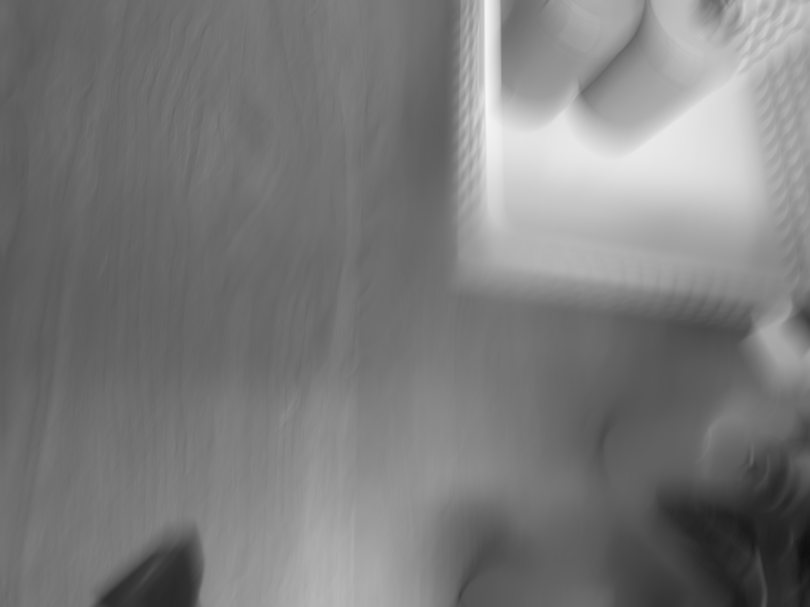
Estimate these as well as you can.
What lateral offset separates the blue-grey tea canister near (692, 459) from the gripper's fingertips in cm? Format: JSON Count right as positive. {"right_cm": 15.3}
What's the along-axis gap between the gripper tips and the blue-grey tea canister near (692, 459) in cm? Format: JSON {"value_cm": 11.1}
